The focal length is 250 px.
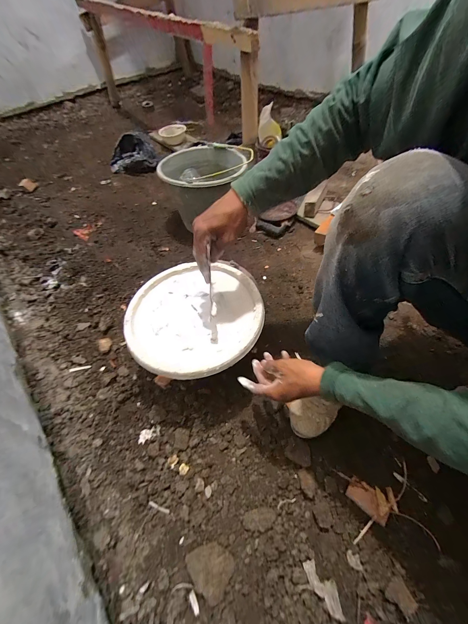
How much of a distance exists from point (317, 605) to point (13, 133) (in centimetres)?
244.9

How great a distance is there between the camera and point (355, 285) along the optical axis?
31.4 cm

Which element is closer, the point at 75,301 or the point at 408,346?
the point at 408,346

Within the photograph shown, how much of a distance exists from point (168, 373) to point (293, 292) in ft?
1.544

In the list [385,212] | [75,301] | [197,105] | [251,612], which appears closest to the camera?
[385,212]

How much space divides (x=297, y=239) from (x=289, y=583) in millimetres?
884

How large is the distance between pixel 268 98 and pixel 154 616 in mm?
2179

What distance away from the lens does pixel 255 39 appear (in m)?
0.763

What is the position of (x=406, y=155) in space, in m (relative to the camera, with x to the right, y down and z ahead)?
(0.165, -0.150, 0.235)

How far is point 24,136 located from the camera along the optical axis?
1559 mm

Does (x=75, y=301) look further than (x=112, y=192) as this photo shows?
No

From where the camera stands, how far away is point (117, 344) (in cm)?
69.9

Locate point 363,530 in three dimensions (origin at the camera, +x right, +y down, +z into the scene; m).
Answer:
(0.227, 0.382, 0.430)

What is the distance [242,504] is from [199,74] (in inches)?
113.85

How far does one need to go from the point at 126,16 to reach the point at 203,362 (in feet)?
6.754

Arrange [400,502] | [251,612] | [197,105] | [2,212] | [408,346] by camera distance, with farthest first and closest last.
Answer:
[197,105], [2,212], [408,346], [400,502], [251,612]

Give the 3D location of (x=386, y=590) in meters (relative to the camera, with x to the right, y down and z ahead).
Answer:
(0.239, 0.437, 0.386)

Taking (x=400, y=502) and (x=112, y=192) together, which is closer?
(x=400, y=502)

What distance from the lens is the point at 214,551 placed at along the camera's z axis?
0.433m

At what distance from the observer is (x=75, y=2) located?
1.314 m

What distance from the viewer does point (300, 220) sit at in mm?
924

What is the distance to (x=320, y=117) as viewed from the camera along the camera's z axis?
35.1 centimetres

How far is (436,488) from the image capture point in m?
0.458
